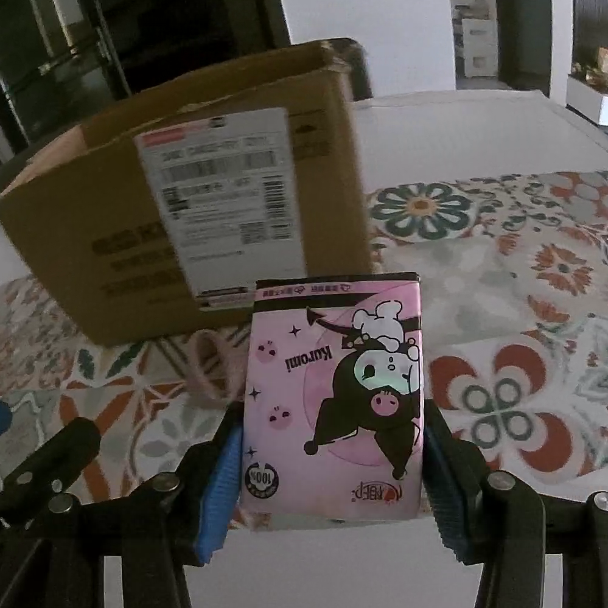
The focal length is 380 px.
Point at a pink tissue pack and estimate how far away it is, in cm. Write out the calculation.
Position in the image: (333, 395)
Edge pixels: (246, 391), (422, 397)
Size in the image = sqrt((422 - 246)^2 + (397 - 391)^2) = 176 px
Real size: about 5.0 cm
Depth = focal length * real size / size in the image = 380 * 5.0 / 176 = 10.8 cm
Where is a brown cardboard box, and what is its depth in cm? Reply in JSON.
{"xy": [80, 213], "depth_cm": 17.4}
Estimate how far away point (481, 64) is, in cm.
270.4
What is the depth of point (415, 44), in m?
1.100
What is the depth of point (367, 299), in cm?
10.8
